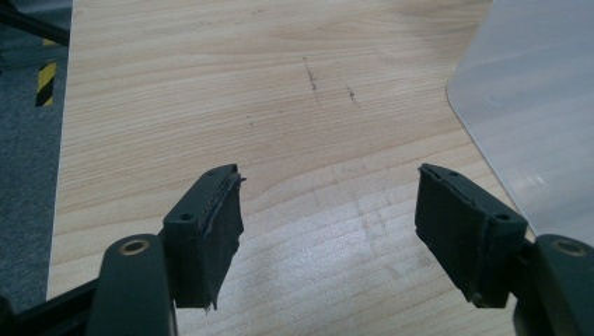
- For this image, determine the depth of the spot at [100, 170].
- roughly 16.2 centimeters
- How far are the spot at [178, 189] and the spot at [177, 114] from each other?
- roughly 5.0 centimeters
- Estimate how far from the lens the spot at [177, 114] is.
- roughly 18.0 centimeters
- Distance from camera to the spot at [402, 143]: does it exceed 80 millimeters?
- yep
